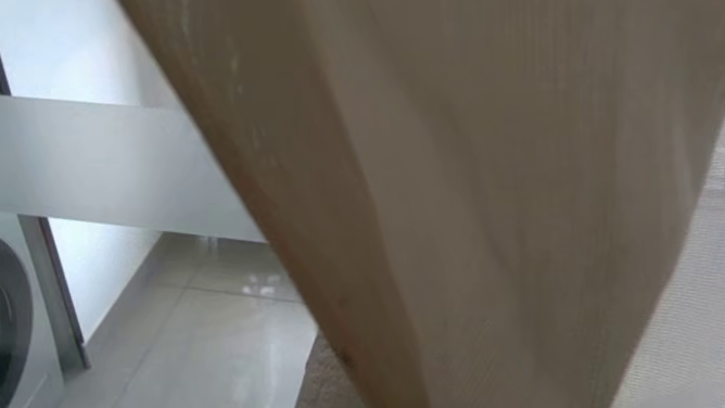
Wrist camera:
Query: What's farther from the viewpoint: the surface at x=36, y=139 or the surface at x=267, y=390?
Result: surface at x=267, y=390
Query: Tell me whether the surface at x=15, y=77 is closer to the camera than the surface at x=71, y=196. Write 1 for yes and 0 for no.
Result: 0
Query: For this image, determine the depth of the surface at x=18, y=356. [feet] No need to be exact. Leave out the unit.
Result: 5
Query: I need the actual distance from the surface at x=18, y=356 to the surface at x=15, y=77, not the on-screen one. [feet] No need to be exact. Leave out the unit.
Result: 2
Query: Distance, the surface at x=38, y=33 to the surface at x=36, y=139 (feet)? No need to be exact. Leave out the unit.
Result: 4
